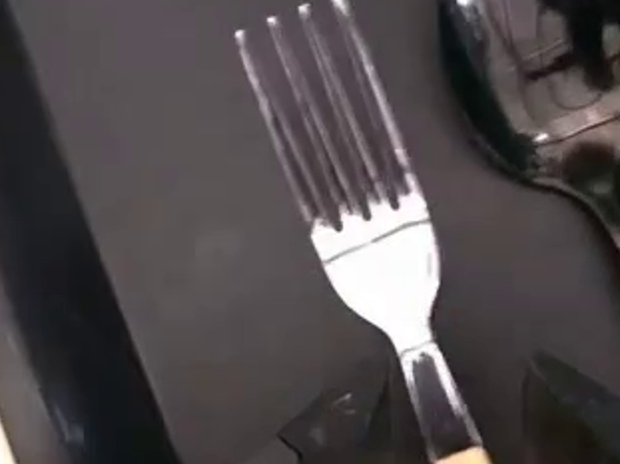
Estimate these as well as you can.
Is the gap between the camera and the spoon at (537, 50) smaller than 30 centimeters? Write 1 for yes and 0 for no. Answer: 1
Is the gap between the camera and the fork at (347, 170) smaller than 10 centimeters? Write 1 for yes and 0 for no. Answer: 0
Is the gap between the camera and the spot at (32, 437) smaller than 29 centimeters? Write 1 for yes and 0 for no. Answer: 1
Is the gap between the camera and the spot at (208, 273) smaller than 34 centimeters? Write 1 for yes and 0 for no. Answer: 1
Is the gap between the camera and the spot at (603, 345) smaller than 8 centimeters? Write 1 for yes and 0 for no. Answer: 0
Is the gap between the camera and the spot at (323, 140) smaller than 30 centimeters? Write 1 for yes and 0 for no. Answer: 1
